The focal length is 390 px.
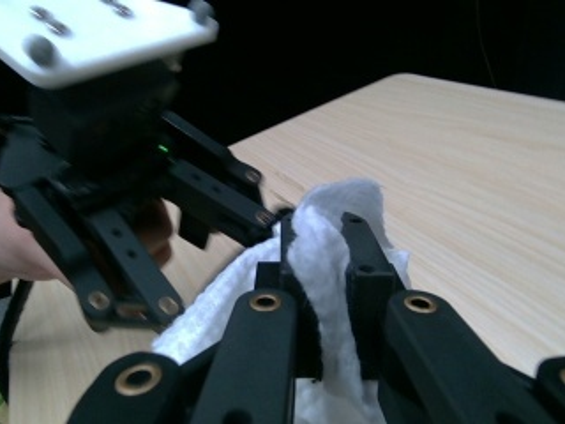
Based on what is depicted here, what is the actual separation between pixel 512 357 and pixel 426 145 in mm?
261

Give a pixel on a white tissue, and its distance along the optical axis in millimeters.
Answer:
(318, 265), 79 millimeters

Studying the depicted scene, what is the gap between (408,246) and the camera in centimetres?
30.3

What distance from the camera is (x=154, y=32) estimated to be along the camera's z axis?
12.2cm

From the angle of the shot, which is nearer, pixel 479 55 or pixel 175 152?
pixel 175 152

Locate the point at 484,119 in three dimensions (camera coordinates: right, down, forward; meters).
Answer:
(0.236, -0.108, 0.445)

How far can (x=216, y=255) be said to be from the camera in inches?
13.47

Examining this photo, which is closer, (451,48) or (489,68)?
(451,48)

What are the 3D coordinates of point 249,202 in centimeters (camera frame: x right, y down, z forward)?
(-1.4, -0.4, 16.6)

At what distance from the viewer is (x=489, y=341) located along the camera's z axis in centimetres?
22.5

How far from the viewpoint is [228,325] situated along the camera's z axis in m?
0.07

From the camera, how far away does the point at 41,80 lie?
0.341 feet

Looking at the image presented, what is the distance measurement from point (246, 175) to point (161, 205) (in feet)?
0.17

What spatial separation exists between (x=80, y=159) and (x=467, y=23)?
4.427 feet

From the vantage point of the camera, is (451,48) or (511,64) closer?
(451,48)

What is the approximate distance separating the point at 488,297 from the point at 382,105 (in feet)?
1.16

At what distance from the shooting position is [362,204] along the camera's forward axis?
110 mm

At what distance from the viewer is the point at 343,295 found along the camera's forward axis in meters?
0.08
